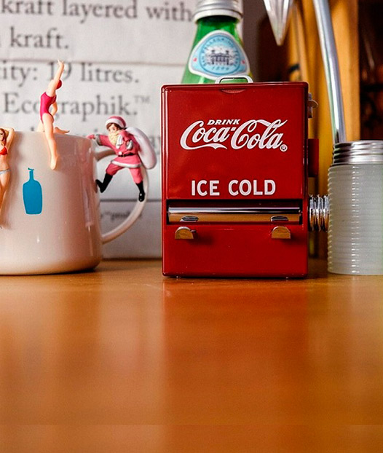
- Please compute the straight-line distance between the vending machine shaped dispenser at x=237, y=180 and the small santa figurine at x=124, y=151.
- 9.4 centimeters
- Tell me the distance from the camera to the small santa figurine at x=124, y=151.
- 56.3 centimeters
- How far is the mug handle from me, looking through this camera?
- 58.1 centimeters
- What is the distance between the camera and the vending machine shaped dispenser at x=237, y=180?
- 49.8 centimeters
- Give me the range from the camera to point x=81, y=100.
- 63.9 centimeters
- Distance of point x=249, y=92 from the lens?
- 49.8 centimeters
- farther from camera: point x=217, y=5 than point x=228, y=108?
- Yes
- Judging from the image, how far is point x=217, y=5 from the mug handle at x=132, y=212?
- 14.4 centimeters
